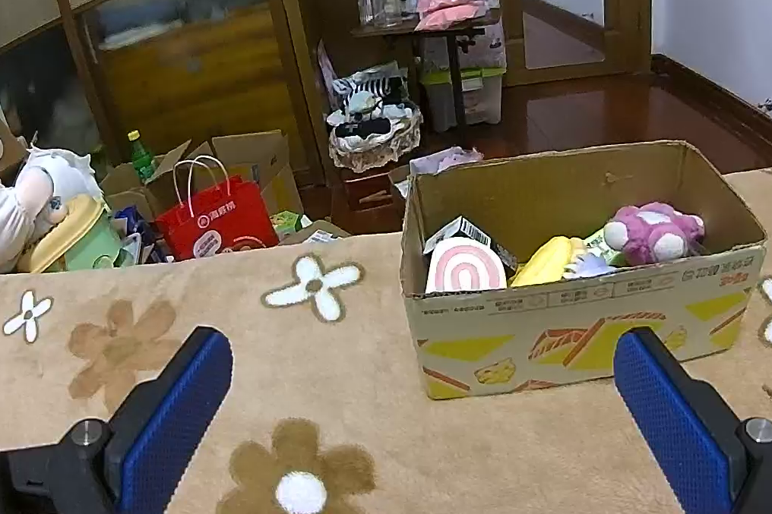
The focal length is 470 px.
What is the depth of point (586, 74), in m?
2.045
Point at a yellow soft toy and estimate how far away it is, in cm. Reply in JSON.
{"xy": [552, 261], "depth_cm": 31.7}
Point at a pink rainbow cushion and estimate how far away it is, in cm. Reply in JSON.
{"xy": [465, 269], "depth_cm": 30.9}
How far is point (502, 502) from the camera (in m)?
0.241
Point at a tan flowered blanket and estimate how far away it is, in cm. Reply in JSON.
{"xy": [355, 386], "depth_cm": 33.3}
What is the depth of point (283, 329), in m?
0.392
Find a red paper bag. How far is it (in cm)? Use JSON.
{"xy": [218, 219], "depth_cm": 92.1}
